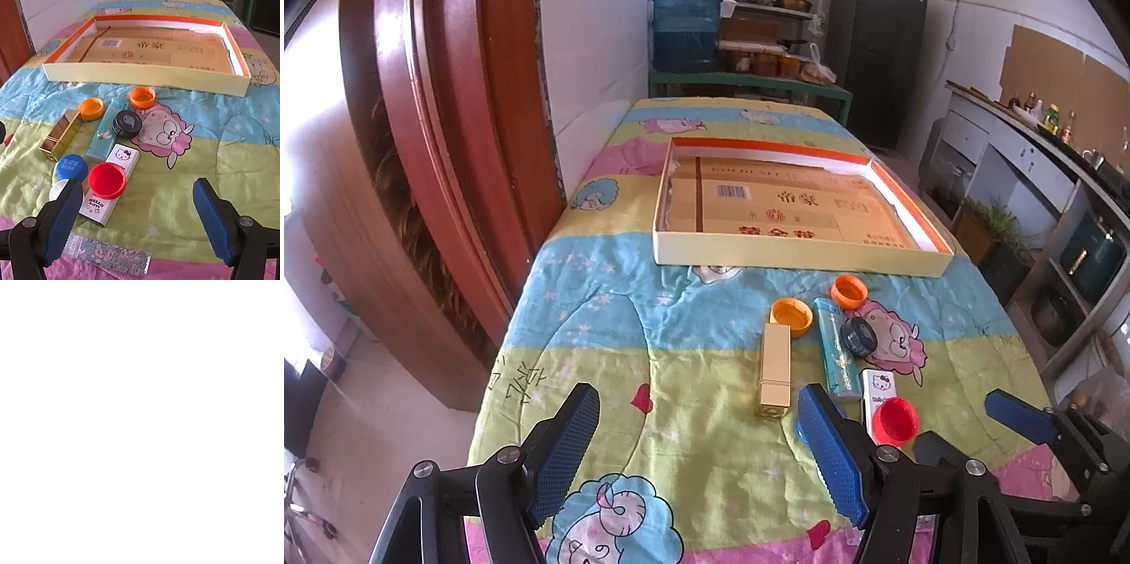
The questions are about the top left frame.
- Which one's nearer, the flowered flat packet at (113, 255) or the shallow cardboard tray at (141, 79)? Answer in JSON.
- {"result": "flowered flat packet"}
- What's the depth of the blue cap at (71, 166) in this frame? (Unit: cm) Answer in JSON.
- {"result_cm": 17.5}
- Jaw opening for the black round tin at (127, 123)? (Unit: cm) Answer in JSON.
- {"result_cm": 2.9}
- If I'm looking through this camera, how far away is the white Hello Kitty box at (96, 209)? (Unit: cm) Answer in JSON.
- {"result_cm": 15.0}
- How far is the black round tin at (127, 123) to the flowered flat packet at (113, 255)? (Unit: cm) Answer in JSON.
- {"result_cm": 12.5}
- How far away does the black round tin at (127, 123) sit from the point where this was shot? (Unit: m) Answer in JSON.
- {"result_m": 0.202}
